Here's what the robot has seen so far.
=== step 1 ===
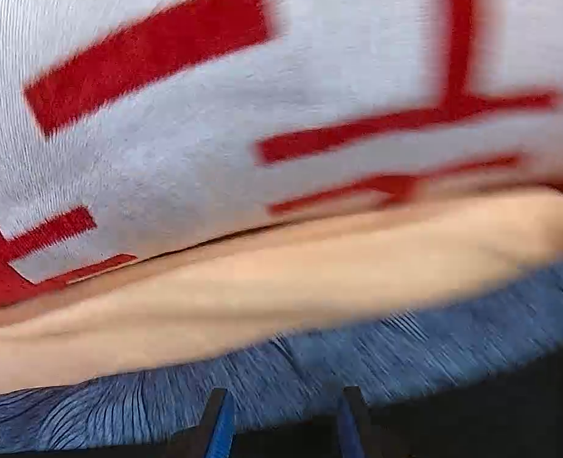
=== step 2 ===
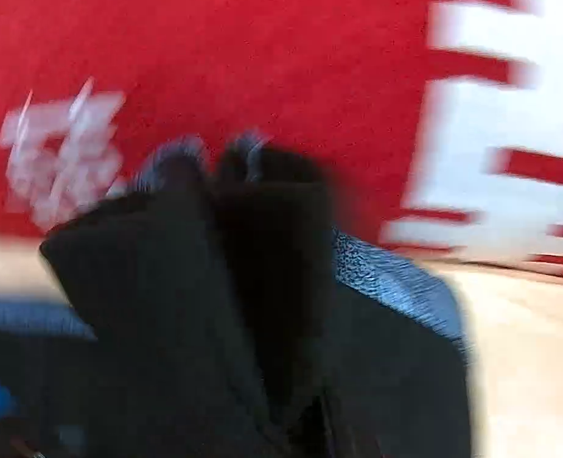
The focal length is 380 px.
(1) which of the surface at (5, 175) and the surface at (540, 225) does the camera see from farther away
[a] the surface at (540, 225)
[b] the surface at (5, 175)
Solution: [b] the surface at (5, 175)
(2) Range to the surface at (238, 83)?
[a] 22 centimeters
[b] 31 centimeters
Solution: [a] 22 centimeters
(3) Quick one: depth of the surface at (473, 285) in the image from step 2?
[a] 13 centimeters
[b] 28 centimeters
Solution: [b] 28 centimeters
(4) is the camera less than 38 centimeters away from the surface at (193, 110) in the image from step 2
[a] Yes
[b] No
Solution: [a] Yes
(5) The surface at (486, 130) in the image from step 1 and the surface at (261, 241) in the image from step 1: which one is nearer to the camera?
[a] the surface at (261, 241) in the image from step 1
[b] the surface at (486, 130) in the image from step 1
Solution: [b] the surface at (486, 130) in the image from step 1
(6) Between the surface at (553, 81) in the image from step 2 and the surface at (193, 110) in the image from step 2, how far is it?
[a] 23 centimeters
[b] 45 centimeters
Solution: [a] 23 centimeters
